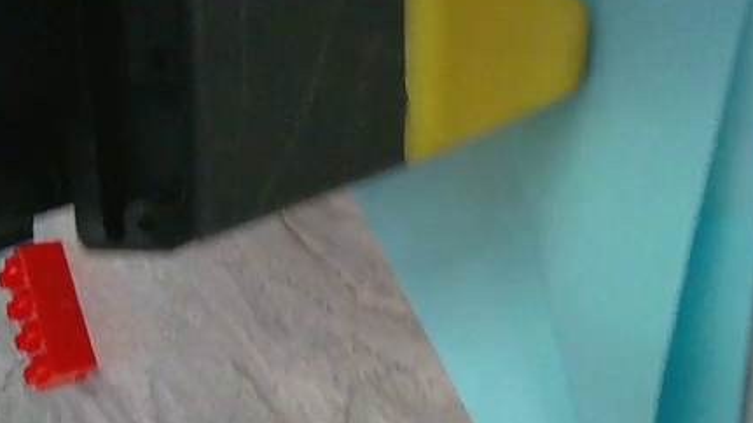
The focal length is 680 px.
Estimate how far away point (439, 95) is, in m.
0.096
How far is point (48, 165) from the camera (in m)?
0.109
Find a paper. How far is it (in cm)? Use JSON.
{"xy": [638, 242], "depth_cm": 11.9}
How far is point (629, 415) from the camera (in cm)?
12.4
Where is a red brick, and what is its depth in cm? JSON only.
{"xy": [48, 315], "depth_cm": 30.8}
